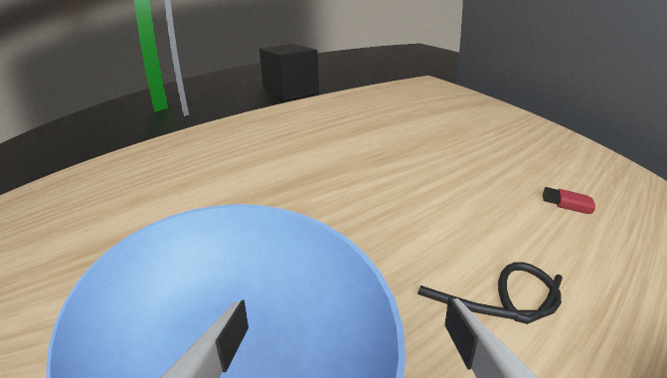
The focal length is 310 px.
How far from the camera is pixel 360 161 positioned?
1.070 ft

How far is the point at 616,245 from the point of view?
19.4cm

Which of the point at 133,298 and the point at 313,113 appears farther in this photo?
the point at 313,113

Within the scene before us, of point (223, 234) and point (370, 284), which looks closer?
point (370, 284)

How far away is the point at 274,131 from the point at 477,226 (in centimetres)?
27.5

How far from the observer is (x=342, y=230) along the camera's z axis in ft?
0.788

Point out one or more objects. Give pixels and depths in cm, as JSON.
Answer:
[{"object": "plug", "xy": [569, 200], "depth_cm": 23.5}, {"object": "bowl", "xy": [193, 277], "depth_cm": 18.7}]

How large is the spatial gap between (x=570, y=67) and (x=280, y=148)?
55.8cm

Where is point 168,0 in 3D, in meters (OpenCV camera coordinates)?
(-1.298, -1.440, 1.856)

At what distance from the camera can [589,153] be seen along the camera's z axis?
13.03 inches

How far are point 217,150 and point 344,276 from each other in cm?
25.9

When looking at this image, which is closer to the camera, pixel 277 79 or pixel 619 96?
pixel 619 96

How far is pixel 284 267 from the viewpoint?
189mm

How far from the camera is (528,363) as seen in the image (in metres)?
0.135

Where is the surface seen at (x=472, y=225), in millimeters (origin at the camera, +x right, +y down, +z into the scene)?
(114, 31, 237)

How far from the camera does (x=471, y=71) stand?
658 millimetres

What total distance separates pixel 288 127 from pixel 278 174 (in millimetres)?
117

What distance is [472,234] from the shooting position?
0.748 feet
